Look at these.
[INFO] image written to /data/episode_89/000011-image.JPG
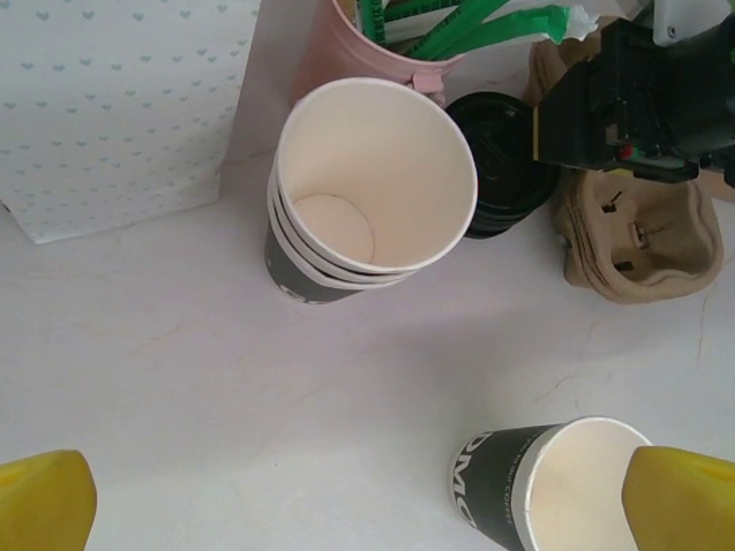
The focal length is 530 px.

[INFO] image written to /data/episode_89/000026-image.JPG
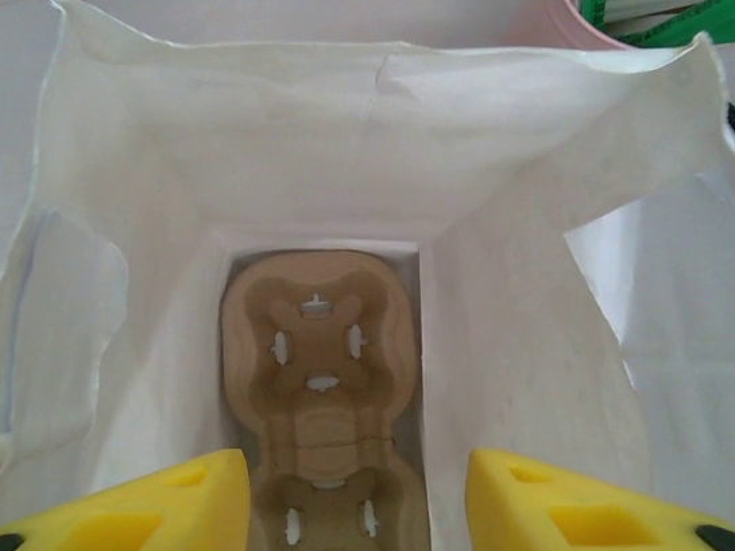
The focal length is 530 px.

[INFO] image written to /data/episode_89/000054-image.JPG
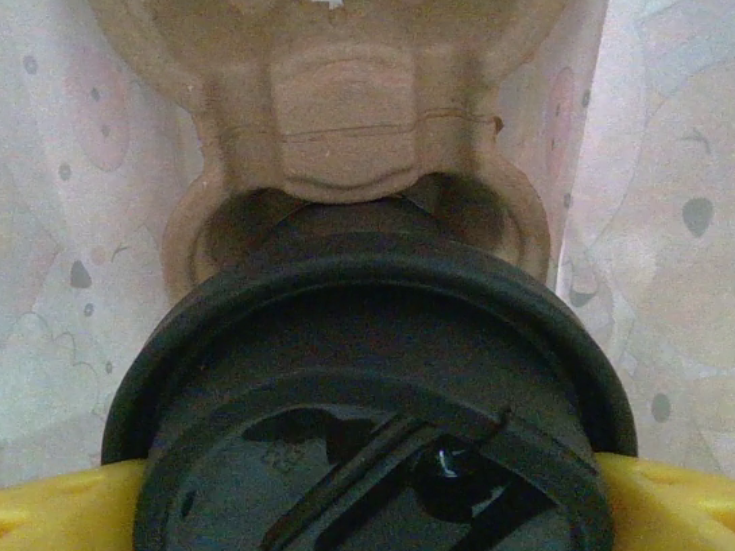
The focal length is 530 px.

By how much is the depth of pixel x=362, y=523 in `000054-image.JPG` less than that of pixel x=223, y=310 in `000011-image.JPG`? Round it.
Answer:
10 in
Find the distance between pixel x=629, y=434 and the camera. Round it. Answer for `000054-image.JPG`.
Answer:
4 in
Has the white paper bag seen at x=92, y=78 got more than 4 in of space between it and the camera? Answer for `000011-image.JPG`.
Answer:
yes
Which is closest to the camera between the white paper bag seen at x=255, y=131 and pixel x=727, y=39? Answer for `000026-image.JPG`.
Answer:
the white paper bag seen at x=255, y=131
